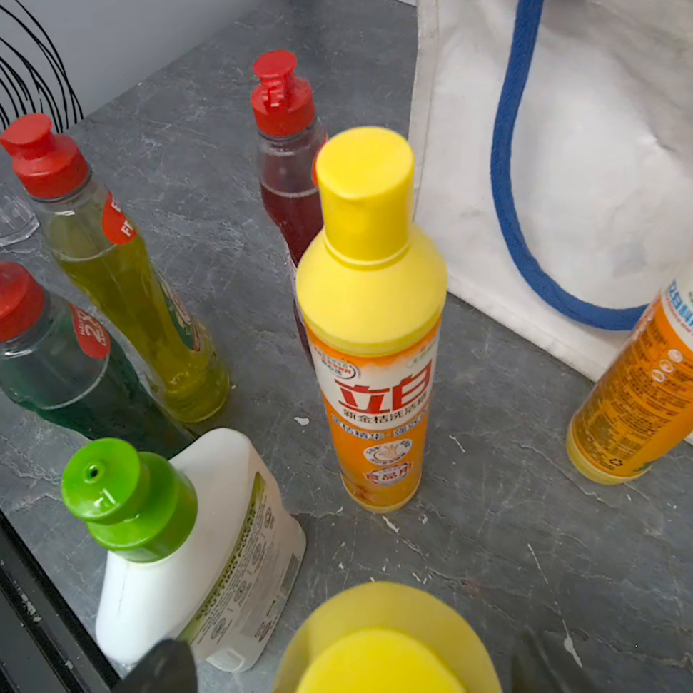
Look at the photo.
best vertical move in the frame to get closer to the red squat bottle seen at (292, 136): up
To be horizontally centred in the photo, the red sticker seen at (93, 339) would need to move right.
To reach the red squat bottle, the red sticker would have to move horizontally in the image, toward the right.
